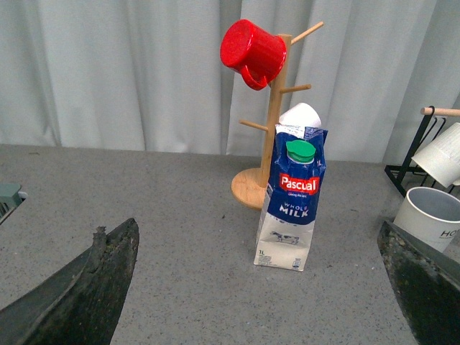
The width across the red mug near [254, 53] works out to 9 centimeters.
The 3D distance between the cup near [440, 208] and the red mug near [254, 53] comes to 38 centimeters.
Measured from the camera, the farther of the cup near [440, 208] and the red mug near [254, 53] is the cup.
